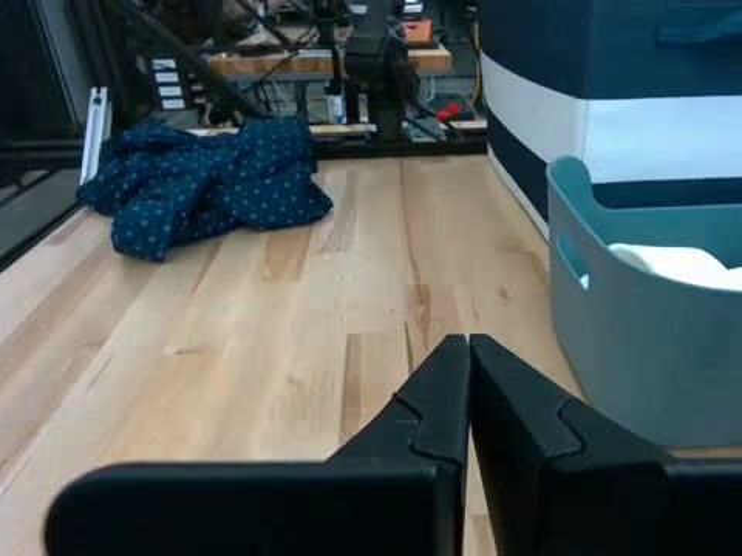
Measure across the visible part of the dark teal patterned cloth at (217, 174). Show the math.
Actual size: about 25.1 cm
Endpoints: (92, 207), (310, 150)
Size in the image = sqrt((310 - 92)^2 + (207 - 150)^2) = 225 px
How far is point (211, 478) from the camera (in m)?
0.03
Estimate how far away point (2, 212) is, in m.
0.57
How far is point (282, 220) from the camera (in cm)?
51.3
